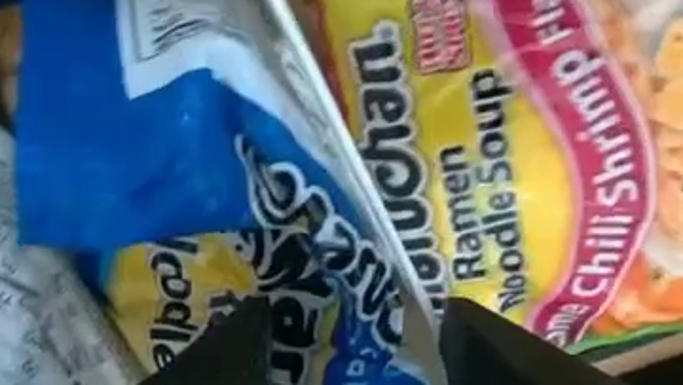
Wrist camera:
(1) Find which of the point at [194, 372] and the point at [412, 363] lies farther from the camera.
Solution: The point at [412, 363].
(2) Give the 3D distance separating the point at [158, 198] and the point at [194, 372].
Solution: 4.4 cm.
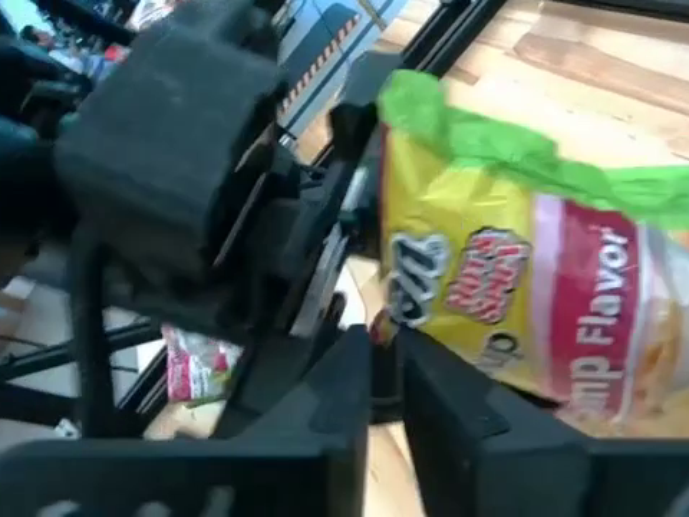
(3) Find which of the point at [233, 128] and the point at [316, 420] lies farther from the camera.
Solution: The point at [233, 128].
(4) Give the 3D distance separating the point at [220, 323] and the point at [673, 50].
Solution: 39.9 cm.
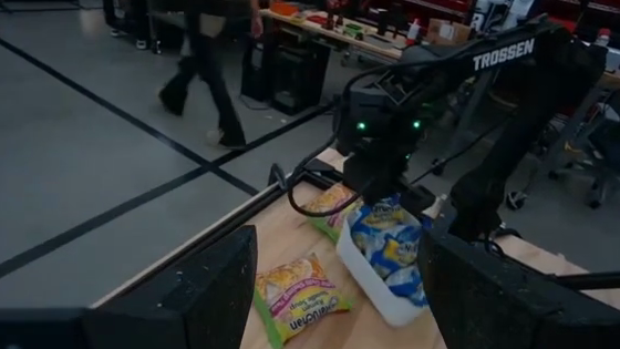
(5) Find which of the point at [104, 33] and the point at [110, 149] lies farther from the camera.
Solution: The point at [104, 33].
(6) Give the 3D distance separating the point at [110, 149] and the point at [474, 242].
Solution: 226.6 cm.
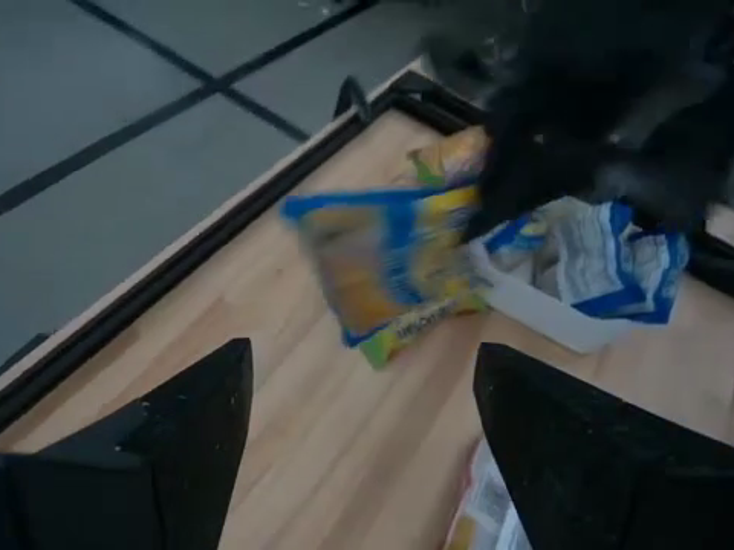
(7) Find which of the point at [234, 300] and the point at [201, 139] lies farther from the camera.
Solution: The point at [201, 139].
(8) Give the 3D distance separating the point at [234, 300] and the point at [389, 396].
Solution: 17.4 cm.
